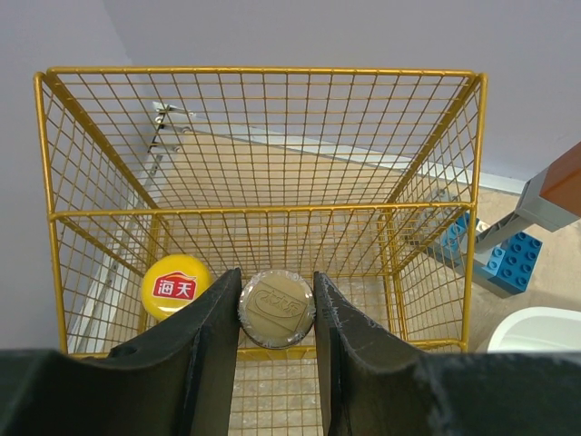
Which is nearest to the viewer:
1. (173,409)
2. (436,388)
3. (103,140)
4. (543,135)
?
(436,388)

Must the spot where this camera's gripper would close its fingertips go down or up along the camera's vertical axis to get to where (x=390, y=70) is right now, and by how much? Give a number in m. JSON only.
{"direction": "up", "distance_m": 0.111}

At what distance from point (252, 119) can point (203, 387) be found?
41.4 centimetres

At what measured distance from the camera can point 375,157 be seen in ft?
1.530

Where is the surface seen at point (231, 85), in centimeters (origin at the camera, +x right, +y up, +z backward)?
(-7.7, 16.0, -41.7)

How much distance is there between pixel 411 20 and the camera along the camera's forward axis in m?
0.310

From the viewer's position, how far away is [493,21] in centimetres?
29.5

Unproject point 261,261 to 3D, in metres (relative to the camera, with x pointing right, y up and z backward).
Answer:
(-0.039, -0.045, -0.399)

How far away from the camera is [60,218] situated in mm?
205

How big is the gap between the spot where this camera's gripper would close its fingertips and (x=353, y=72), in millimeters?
127

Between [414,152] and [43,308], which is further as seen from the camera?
[414,152]

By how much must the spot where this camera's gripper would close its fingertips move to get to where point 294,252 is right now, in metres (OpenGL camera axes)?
(0.006, -0.012, -0.256)

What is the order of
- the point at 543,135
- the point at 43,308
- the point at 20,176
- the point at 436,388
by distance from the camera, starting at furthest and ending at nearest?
the point at 543,135 → the point at 43,308 → the point at 20,176 → the point at 436,388

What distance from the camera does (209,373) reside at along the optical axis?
3.55 inches

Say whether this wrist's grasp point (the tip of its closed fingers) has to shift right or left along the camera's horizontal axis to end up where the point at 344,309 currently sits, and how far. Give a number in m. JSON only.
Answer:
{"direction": "right", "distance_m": 0.022}

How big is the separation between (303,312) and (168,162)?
38.5cm

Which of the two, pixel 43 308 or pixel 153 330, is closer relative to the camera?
pixel 153 330

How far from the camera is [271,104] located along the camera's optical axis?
435 mm

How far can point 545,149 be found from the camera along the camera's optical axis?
40.7cm

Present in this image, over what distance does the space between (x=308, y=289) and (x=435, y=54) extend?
0.998 ft

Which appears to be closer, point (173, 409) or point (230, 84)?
point (173, 409)

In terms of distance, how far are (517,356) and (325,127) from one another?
17.38 inches

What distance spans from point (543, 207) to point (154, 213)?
264 millimetres

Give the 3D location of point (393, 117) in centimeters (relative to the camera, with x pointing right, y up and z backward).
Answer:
(11.5, 12.3, -41.9)

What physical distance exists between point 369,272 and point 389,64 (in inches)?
8.74

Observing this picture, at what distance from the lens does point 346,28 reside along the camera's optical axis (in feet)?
1.088

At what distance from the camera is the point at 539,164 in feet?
1.412
